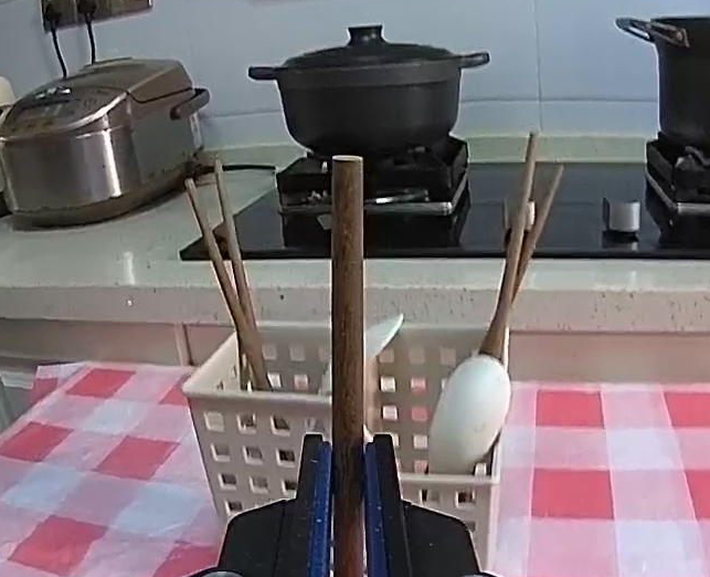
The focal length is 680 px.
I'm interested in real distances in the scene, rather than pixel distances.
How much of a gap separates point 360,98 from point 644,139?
1.762 feet

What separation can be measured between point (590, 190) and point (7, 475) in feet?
2.37

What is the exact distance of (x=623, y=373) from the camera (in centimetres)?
56.6

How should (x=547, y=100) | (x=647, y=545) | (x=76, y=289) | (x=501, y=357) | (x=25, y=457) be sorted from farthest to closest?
(x=547, y=100) > (x=76, y=289) > (x=25, y=457) > (x=647, y=545) > (x=501, y=357)

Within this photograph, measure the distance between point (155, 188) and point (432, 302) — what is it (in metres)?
0.56

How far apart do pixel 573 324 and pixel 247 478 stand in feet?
1.08

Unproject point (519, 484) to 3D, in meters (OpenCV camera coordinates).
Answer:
(0.116, 0.137, 0.456)

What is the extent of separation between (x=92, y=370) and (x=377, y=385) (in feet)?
1.43

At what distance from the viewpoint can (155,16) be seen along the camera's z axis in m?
1.16

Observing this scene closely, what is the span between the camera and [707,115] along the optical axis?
2.275 ft

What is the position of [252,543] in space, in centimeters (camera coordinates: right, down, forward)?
(-1.4, 3.6, 9.0)

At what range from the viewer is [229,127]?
3.946ft

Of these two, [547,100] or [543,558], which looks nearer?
[543,558]

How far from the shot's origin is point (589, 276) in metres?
0.56

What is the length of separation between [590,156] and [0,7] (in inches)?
47.36

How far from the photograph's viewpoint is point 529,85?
105.7 cm

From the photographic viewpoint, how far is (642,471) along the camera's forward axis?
0.45 m

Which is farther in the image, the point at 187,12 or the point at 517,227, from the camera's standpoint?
the point at 187,12

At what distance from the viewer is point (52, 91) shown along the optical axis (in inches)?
34.59

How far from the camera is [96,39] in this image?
3.922 ft

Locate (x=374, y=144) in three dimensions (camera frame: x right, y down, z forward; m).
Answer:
(0.023, -0.169, 0.789)

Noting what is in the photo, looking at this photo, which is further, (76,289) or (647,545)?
(76,289)

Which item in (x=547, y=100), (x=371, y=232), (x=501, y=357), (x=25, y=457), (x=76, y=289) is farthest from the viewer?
(x=547, y=100)
